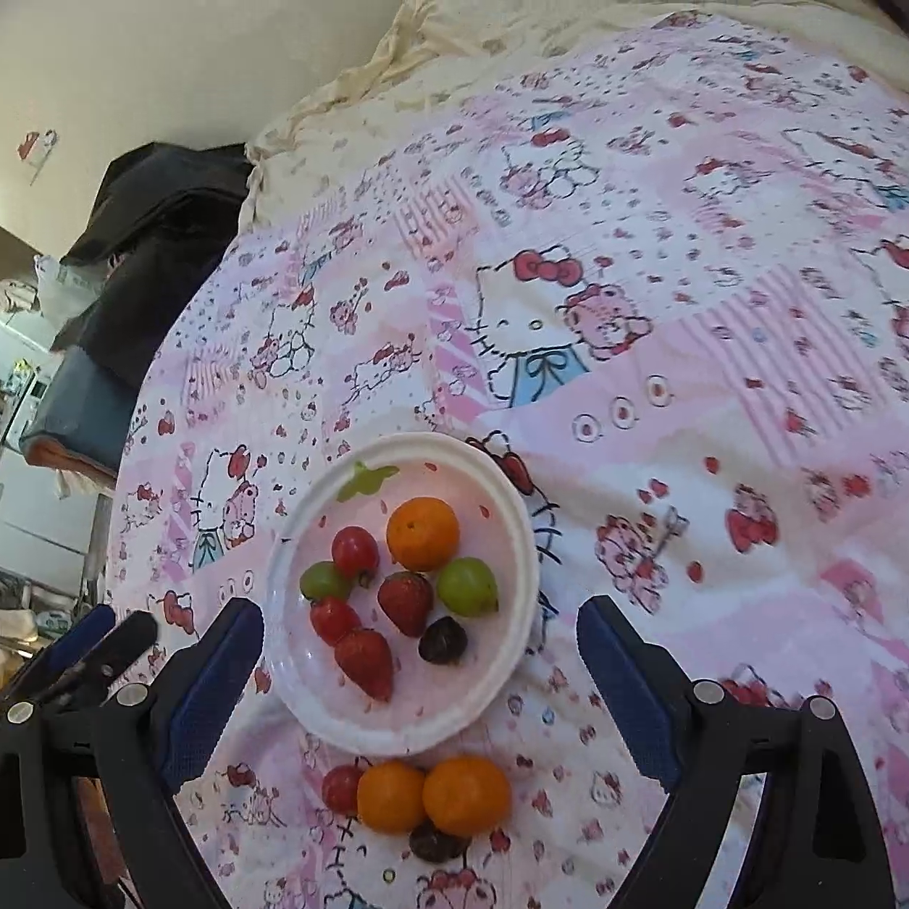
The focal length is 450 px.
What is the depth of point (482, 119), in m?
0.45
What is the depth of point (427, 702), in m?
0.23
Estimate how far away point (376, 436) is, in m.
0.31
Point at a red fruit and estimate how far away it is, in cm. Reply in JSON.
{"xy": [340, 788], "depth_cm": 20.9}
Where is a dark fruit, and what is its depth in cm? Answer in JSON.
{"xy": [443, 639], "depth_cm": 22.5}
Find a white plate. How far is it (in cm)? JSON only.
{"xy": [514, 543], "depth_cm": 22.5}
